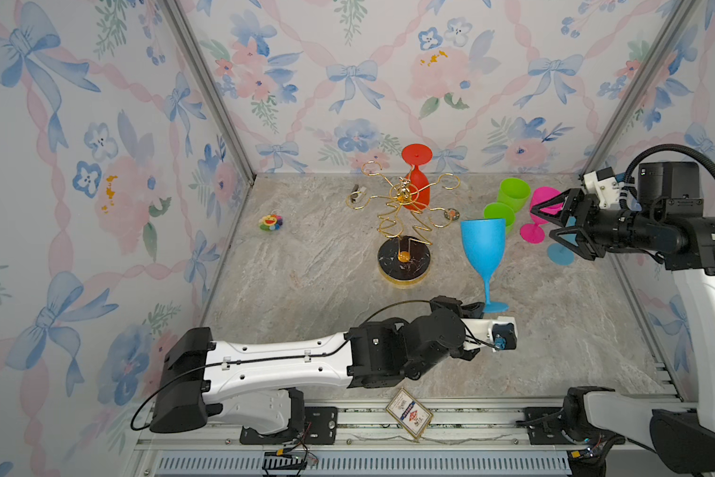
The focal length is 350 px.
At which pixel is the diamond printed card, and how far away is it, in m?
(404, 406), 0.767 m
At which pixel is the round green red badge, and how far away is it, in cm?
(453, 215), 112.2 cm
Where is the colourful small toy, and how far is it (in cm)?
(272, 222), 108.5 cm
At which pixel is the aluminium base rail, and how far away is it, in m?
(536, 432), 0.746 m
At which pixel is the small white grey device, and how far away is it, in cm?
(357, 190), 116.7 cm
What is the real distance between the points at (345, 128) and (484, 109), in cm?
43.6
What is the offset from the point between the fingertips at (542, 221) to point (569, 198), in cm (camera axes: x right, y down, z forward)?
0.8, -3.9, -8.5
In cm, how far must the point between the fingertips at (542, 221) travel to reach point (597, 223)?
11.1
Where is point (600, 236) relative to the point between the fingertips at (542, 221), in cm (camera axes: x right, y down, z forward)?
4.9, 2.0, -10.3
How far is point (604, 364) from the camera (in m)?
0.845
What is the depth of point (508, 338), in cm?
51.6
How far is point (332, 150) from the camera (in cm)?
119.6
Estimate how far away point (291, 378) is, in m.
0.441
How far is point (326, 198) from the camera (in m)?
1.178
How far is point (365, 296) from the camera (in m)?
0.954
